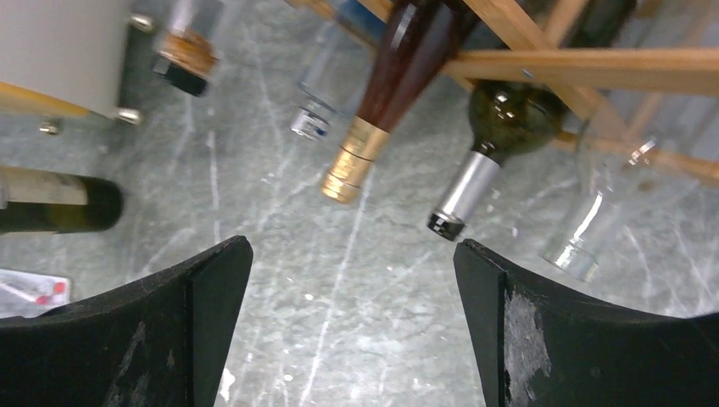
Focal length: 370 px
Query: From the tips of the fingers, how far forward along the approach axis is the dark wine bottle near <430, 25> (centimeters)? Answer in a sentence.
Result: The along-axis distance from the fingertips to the dark wine bottle near <430, 25> works out to 15.4 centimeters.
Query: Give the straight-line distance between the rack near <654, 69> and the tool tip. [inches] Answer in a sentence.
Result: The distance from the fingertips to the rack near <654, 69> is 5.6 inches.
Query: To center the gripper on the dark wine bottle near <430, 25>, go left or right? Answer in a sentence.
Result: To center on the dark wine bottle near <430, 25>, the arm must translate right.
